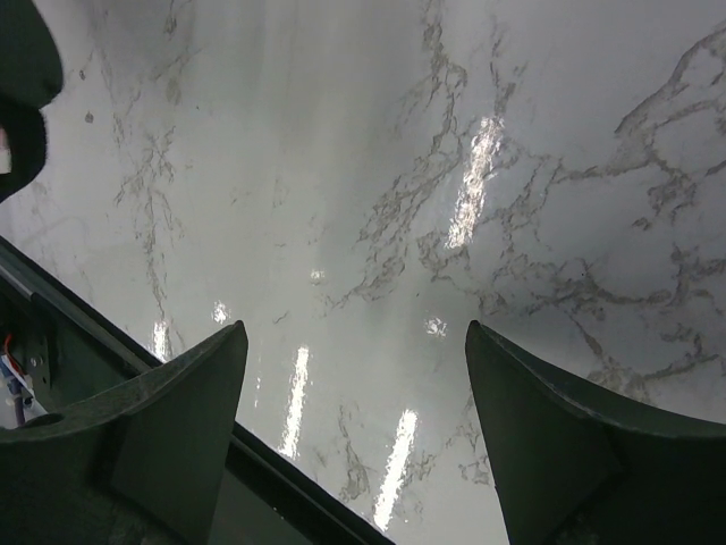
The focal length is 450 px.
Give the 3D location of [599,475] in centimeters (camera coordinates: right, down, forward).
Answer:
(3.6, 3.1, 6.7)

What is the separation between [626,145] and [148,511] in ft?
0.47

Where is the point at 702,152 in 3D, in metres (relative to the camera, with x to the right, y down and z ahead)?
(0.087, -0.031, 0.111)

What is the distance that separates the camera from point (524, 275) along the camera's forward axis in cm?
14.4

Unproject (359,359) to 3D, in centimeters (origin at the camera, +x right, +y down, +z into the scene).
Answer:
(-0.1, 3.7, 19.2)

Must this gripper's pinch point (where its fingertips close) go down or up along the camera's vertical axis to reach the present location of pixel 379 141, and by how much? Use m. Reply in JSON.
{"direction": "up", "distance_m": 0.070}

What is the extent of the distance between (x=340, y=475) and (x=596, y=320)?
5.55 inches

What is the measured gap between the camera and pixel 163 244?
10.24 inches

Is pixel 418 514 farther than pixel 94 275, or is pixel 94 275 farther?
pixel 94 275

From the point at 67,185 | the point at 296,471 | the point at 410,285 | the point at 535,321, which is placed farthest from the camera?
the point at 67,185

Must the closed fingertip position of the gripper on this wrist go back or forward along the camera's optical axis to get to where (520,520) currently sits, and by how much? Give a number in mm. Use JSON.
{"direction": "back", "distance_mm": 48}

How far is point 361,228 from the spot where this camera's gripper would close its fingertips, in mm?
47

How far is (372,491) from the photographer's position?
0.669ft

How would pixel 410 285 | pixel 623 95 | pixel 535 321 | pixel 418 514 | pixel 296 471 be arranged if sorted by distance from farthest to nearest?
pixel 296 471, pixel 418 514, pixel 410 285, pixel 535 321, pixel 623 95

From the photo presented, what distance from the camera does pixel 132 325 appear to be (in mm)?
303

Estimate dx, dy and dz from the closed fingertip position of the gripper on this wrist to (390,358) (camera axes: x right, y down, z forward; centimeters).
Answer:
(1.4, 1.4, 3.3)

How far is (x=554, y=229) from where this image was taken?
136mm

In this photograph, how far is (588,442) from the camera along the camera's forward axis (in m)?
0.07

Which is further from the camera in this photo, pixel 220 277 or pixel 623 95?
pixel 220 277

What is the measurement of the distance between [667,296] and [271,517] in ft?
0.75

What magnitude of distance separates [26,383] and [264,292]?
1.254 ft

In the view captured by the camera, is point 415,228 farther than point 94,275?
No

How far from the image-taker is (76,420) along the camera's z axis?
74 millimetres

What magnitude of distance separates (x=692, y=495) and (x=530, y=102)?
0.11 m

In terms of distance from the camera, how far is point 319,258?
0.19m

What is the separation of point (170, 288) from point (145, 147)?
83 millimetres

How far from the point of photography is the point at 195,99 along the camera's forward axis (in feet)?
0.71
